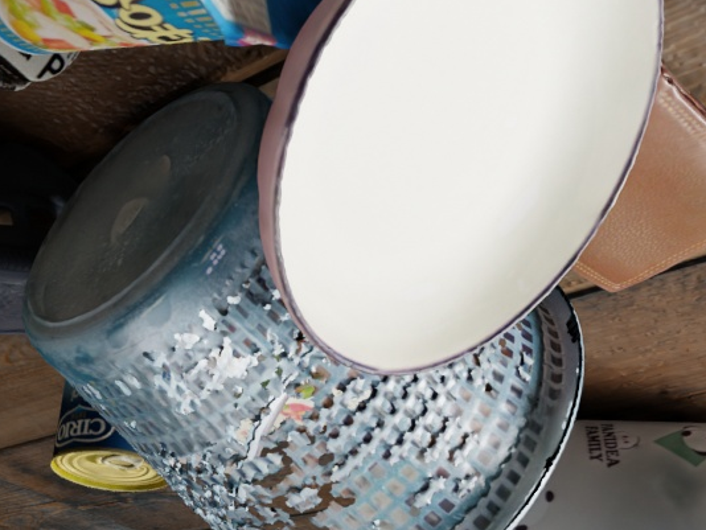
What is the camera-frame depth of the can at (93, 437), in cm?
76.8
